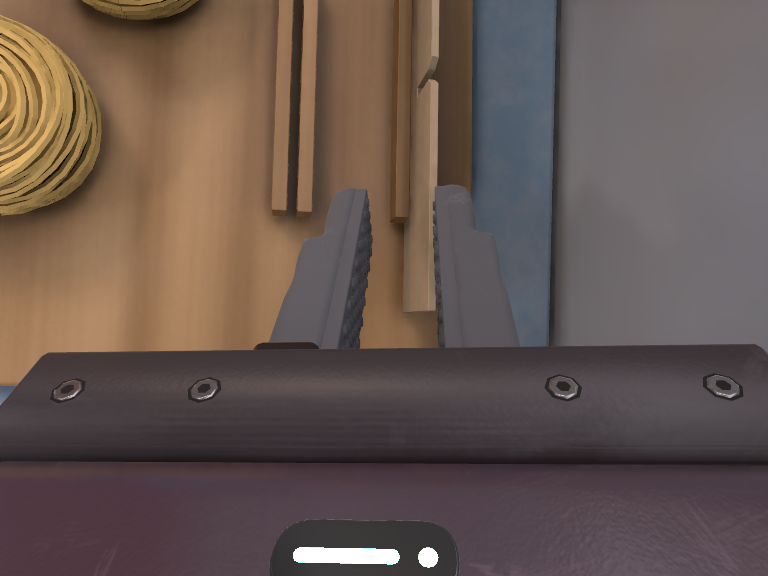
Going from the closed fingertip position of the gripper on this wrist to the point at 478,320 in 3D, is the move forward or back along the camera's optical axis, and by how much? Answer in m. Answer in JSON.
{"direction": "back", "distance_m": 0.060}

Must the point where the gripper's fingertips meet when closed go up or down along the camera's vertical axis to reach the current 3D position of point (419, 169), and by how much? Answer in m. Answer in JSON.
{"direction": "up", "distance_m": 0.024}

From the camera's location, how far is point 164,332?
0.671ft

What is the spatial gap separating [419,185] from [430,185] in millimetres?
15

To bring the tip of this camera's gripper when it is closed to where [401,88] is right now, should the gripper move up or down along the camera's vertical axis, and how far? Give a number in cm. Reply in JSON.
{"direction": "up", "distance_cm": 6.1}

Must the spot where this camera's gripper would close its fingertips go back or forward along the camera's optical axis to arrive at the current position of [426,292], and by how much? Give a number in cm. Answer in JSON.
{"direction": "forward", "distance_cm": 2.5}

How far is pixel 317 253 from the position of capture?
12.6 cm

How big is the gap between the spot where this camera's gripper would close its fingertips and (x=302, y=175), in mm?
63

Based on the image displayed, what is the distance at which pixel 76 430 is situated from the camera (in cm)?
7.0

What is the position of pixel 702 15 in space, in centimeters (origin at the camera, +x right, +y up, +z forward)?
(11.0, 9.4, 17.9)

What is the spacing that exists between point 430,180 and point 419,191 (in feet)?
0.047

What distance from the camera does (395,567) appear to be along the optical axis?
5.1cm

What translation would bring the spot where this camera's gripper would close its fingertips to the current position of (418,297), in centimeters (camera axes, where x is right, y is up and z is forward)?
(0.8, -2.6, 3.5)

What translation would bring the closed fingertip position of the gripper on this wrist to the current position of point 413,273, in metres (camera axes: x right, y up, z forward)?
(0.006, -0.017, 0.044)

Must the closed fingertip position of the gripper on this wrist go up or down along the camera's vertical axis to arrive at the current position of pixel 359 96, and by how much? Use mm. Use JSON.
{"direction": "up", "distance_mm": 61}

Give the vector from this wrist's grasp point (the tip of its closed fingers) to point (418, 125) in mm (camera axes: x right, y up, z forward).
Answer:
(8, 42, 44)

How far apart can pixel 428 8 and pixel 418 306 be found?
4.47 inches

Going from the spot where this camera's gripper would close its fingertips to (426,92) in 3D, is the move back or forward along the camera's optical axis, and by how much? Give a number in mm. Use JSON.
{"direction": "forward", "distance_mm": 33}

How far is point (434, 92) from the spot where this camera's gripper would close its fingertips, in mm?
58

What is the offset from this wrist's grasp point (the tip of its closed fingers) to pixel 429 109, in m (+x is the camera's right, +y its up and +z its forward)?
(0.011, 0.043, 0.028)
